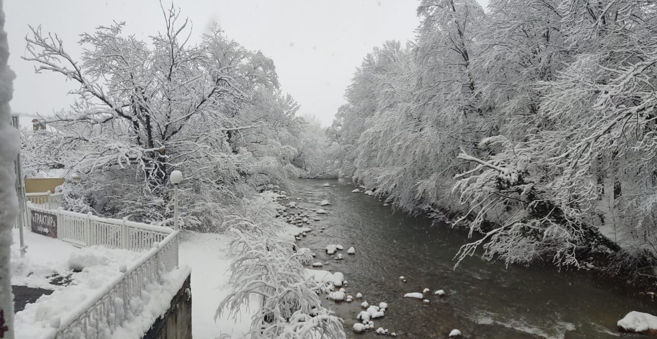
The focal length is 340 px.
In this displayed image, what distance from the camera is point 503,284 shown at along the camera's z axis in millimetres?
10797

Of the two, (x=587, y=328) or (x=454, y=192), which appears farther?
(x=454, y=192)

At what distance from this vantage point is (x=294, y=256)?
25.5 ft

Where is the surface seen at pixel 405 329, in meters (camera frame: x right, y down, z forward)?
(2.00, 4.15, 8.71)

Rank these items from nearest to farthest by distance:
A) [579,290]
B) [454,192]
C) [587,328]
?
[587,328], [579,290], [454,192]

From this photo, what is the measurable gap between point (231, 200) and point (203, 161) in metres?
2.52

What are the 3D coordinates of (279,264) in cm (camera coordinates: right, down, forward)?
(-106, 206, 729)

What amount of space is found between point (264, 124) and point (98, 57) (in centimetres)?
798

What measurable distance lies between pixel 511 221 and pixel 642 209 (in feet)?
10.5

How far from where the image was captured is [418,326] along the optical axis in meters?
8.80

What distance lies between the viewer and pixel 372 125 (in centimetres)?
2503

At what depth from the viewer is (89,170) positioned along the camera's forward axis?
461 inches

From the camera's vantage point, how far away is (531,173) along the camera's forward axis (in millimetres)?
10906

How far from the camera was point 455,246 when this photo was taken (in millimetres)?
14375

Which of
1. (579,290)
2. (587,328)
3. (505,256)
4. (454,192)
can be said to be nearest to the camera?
(587,328)

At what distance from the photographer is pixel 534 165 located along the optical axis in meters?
10.9

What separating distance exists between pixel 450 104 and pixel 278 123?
37.7 feet

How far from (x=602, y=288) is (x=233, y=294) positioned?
10740 millimetres

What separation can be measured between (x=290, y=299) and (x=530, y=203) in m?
8.24

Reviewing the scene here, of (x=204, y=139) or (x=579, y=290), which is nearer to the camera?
(x=579, y=290)

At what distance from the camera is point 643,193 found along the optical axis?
9.29m

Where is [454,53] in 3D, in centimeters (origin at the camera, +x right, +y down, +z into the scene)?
(614, -564, 1638)

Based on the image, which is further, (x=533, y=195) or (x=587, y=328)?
(x=533, y=195)
